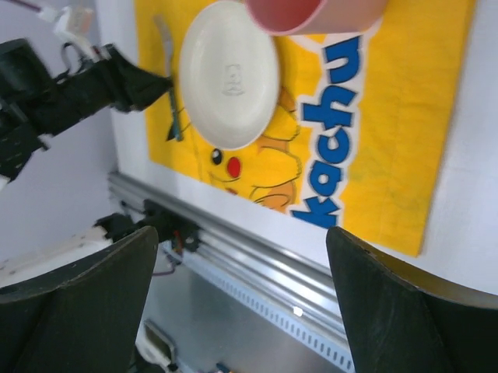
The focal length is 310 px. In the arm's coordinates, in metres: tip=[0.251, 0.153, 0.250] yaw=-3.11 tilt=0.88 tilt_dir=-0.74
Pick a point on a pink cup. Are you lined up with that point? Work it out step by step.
Pink cup: at (281, 17)
Going straight down, the gripper lands at: (390, 157)
Gap right in the picture ≈ -0.075 m
Gap up in the picture ≈ 0.125 m
Picture right, in the arm's axes = (cos(yaw), sin(yaw)) = (cos(-3.11), sin(-3.11)) = (-1.000, -0.032)
Picture up, in the arm's axes = (-sin(yaw), cos(yaw)) = (0.032, -1.000)
Move = gap right · picture right + gap up · picture up = -0.075 · (-1.000, -0.032) + 0.125 · (0.032, -1.000) = (0.079, -0.123) m
Goal = tip + move = (0.251, 0.153) + (0.079, -0.123) = (0.330, 0.030) m
Length of the move = √(0.079² + (-0.123)²) = 0.146 m
Lined up (within 0.02 m)? 0.146 ≥ 0.02, so no
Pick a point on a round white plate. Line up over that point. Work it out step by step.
Round white plate: at (229, 58)
Going straight down, the gripper lands at: (390, 157)
Gap right in the picture ≈ -0.238 m
Gap up in the picture ≈ 0.111 m
Picture right, in the arm's axes = (cos(yaw), sin(yaw)) = (cos(-3.11), sin(-3.11)) = (-1.000, -0.032)
Picture up, in the arm's axes = (-sin(yaw), cos(yaw)) = (0.032, -1.000)
Move = gap right · picture right + gap up · picture up = -0.238 · (-1.000, -0.032) + 0.111 · (0.032, -1.000) = (0.242, -0.103) m
Goal = tip + move = (0.251, 0.153) + (0.242, -0.103) = (0.493, 0.050) m
Length of the move = √(0.242² + (-0.103)²) = 0.263 m
Lined up before moving (within 0.02 m)? 0.263 ≥ 0.02, so no
